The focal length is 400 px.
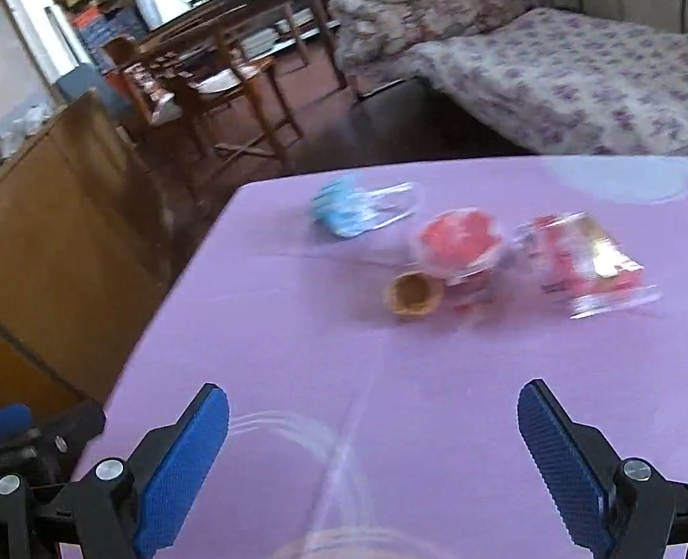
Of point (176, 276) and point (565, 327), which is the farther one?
point (176, 276)

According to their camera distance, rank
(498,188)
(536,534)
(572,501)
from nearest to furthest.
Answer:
1. (572,501)
2. (536,534)
3. (498,188)

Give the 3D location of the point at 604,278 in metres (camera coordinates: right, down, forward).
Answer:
(0.136, 0.000, 0.177)

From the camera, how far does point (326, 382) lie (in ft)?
0.784

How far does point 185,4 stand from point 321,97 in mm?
1706

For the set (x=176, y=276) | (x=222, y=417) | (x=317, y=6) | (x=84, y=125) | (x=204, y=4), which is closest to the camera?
(x=222, y=417)

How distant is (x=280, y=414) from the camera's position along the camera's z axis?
0.235 metres

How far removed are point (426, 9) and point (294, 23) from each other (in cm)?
167.1

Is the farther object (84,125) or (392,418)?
(84,125)

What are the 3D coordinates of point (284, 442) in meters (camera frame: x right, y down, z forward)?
(-0.036, 0.096, 0.221)

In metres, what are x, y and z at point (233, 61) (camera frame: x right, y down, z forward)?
(-0.362, -0.691, 1.108)

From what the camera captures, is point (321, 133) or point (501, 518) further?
point (321, 133)

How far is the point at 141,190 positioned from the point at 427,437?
1516 mm

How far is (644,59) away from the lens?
28.34 inches

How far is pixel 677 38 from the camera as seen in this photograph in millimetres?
675

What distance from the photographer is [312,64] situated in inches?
99.84

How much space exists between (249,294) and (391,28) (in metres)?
1.153

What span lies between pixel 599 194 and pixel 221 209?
1440 millimetres

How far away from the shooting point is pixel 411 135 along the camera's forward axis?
1.394m

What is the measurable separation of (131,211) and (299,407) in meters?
1.248

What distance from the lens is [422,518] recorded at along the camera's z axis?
0.165 m

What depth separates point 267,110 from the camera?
83.38 inches

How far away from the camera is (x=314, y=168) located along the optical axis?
4.839 feet
